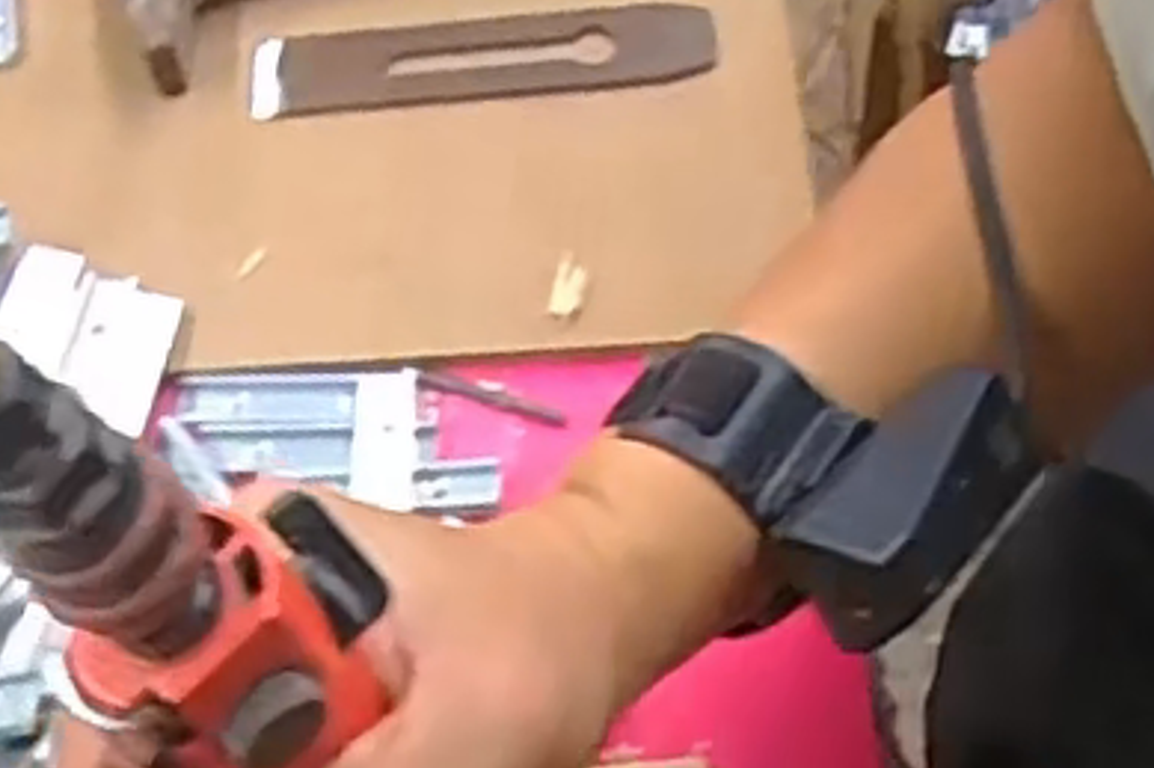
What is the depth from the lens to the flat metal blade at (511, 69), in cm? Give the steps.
Opposite edges: (250, 80), (717, 39)
Actual size parallel to the image plane ~ 17.9 cm
Size in the image = sqrt((717 - 250)**2 + (80 - 39)**2) = 469 px
Focal length ~ 1660 px
Depth = focal length * actual size / size in the image = 1660 * 17.9 / 469 = 63.4 cm
